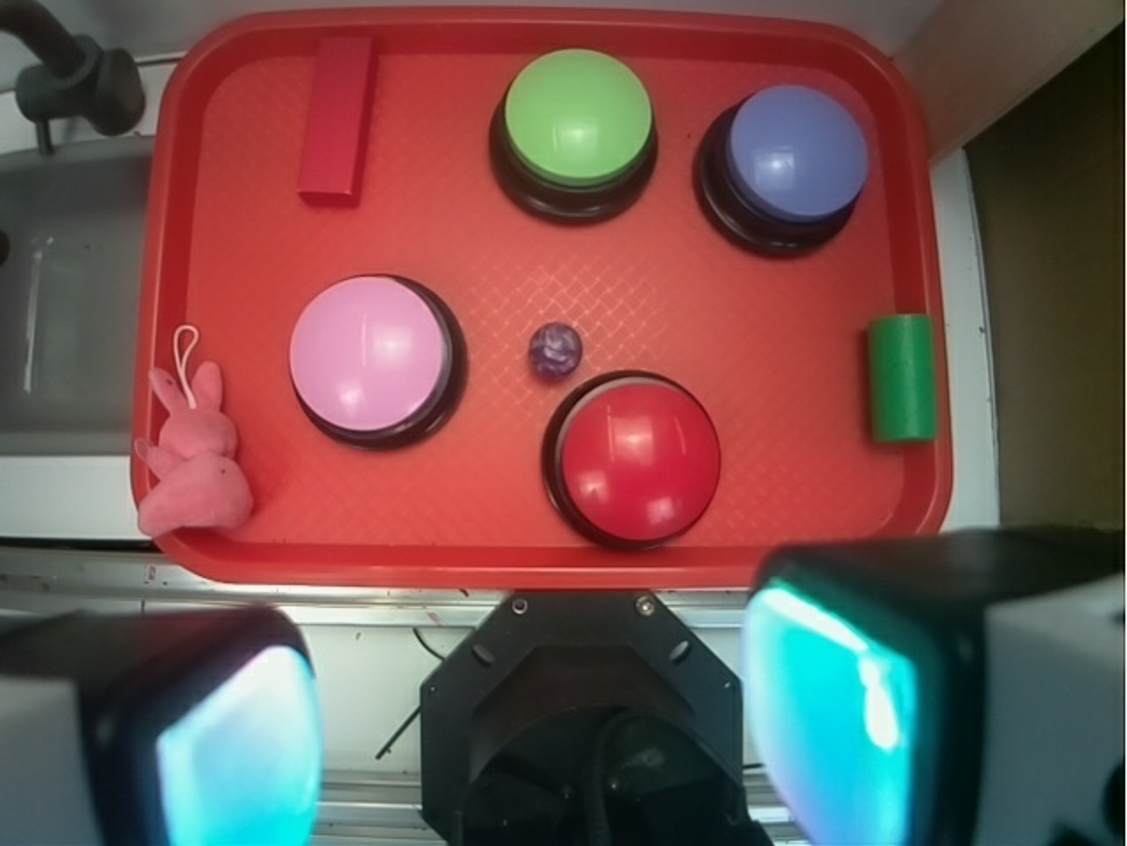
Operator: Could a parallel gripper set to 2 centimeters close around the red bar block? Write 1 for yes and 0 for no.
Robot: 0
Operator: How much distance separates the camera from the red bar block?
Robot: approximately 29.4 centimeters
